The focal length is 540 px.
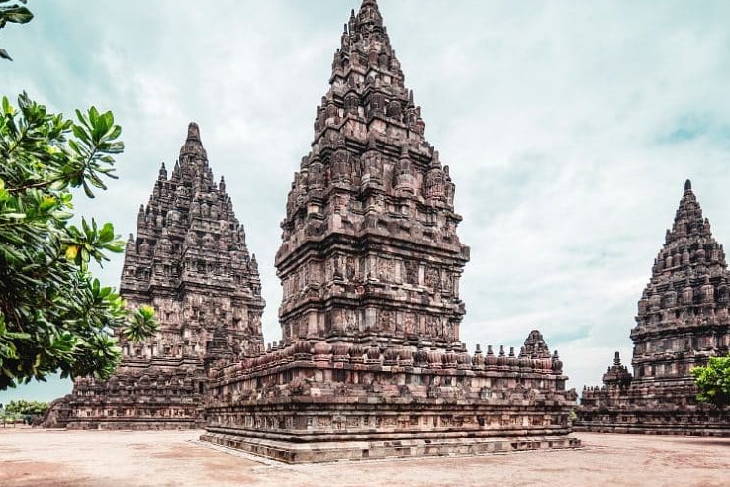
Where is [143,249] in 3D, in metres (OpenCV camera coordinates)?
(-22.13, 0.63, 53.10)

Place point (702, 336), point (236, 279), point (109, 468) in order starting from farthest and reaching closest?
1. point (236, 279)
2. point (702, 336)
3. point (109, 468)

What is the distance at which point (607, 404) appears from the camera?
36980 millimetres

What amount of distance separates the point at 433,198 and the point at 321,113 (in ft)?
23.7

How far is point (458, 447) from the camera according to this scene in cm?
1681

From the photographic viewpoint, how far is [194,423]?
3809cm

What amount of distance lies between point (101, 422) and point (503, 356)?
29.2 meters

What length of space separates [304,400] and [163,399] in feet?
89.2

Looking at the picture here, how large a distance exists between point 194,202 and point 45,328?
46.8 metres

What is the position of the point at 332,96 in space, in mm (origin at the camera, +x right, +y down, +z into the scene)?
(-1639, -7423, 26957)

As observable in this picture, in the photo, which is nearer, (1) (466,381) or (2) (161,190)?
(1) (466,381)

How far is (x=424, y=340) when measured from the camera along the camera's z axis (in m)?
23.1

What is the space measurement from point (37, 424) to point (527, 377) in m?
43.8

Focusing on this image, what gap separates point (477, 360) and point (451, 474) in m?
7.20

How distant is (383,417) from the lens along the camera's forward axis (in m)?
16.3

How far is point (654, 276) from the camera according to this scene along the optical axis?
151 ft

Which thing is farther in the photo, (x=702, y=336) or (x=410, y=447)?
(x=702, y=336)

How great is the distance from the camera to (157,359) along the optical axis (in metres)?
46.5

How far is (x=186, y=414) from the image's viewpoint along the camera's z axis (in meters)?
38.4

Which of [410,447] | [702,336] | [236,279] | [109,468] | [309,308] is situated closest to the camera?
[109,468]

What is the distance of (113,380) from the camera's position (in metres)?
37.3

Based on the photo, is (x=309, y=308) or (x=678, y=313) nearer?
(x=309, y=308)

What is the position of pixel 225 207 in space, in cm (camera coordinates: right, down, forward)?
(-1410, -365, 5357)
